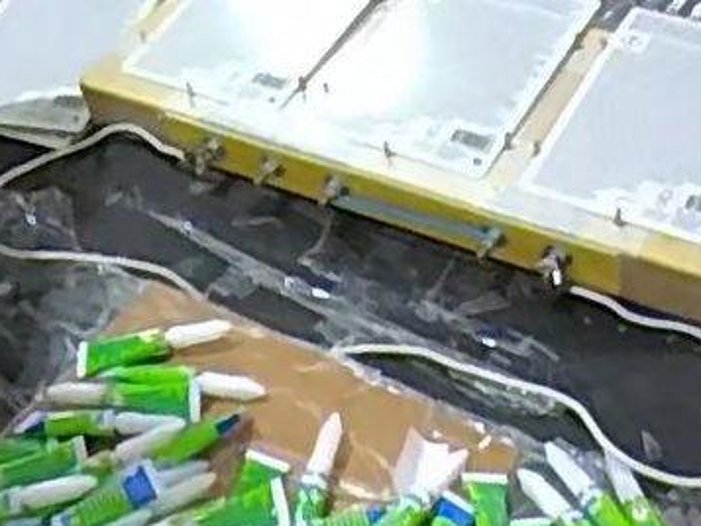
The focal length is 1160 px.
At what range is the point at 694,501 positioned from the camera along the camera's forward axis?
50.9 centimetres

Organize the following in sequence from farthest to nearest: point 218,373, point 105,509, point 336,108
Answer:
point 336,108, point 218,373, point 105,509

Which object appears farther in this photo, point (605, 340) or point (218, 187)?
point (218, 187)

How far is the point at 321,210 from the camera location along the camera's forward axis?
2.180ft

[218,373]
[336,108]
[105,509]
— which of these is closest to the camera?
[105,509]

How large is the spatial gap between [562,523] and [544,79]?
0.886 ft

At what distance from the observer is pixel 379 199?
63.1cm

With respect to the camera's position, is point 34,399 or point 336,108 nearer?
point 34,399

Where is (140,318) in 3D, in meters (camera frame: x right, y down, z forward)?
(-0.111, 0.030, 0.626)

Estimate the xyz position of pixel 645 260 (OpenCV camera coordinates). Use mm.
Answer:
(146, -1, 562)

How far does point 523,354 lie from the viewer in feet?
1.906

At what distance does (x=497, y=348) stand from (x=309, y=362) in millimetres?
96

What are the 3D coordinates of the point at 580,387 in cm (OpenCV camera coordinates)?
(11.3, 6.1, 56.1)

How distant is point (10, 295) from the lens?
2.152ft

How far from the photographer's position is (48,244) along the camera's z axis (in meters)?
0.677

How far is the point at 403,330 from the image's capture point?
0.600 meters

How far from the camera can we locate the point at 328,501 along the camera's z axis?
529 millimetres

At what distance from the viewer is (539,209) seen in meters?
0.595

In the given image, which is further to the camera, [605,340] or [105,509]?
[605,340]

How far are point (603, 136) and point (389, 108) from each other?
12.3 cm

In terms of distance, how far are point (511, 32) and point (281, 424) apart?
11.12 inches

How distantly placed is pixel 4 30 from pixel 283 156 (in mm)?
266
